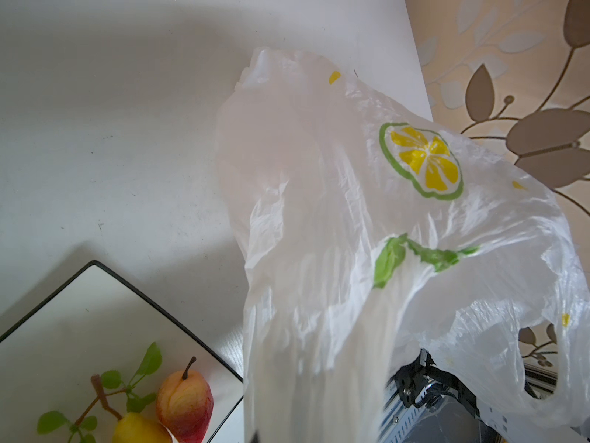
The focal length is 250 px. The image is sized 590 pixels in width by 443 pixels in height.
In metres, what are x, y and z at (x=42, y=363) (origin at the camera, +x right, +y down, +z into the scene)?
(-0.219, 0.115, 0.219)

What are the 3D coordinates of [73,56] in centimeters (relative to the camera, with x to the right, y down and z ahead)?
(-21.9, -15.3, 24.9)

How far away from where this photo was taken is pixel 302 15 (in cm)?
39.6

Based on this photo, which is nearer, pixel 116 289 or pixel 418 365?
pixel 116 289

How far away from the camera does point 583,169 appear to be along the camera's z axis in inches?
17.95

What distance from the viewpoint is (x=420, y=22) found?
1.950 feet

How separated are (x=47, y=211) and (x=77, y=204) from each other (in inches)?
0.88

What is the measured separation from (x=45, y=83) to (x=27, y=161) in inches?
2.82

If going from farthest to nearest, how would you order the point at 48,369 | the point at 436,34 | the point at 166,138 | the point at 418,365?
1. the point at 436,34
2. the point at 418,365
3. the point at 166,138
4. the point at 48,369

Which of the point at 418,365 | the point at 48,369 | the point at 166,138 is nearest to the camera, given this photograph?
the point at 48,369

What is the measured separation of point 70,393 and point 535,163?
811 millimetres

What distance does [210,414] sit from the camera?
0.25 m

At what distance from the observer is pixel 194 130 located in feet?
0.99

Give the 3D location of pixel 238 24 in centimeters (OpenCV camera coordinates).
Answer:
(-7.8, -25.2, 33.9)

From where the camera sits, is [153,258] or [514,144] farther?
[514,144]

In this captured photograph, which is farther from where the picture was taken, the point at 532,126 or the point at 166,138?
the point at 532,126

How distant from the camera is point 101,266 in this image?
0.24m

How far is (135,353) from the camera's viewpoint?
9.97 inches

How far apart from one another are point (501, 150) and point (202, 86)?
63.3 centimetres

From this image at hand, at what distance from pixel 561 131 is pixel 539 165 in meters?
0.07

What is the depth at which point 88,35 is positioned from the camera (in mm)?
256

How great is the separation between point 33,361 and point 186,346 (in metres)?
0.12

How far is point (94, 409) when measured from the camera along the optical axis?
23.5cm
